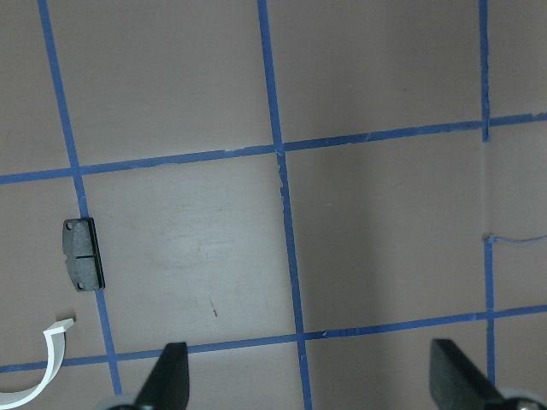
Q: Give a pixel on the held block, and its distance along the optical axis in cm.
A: I'd need a view that shows the held block, and this one doesn't.
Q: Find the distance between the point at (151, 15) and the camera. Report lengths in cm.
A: 43.7 cm
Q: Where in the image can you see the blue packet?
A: I don't see any blue packet in this image.
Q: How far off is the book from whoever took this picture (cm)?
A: I don't see a book.
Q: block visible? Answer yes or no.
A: yes
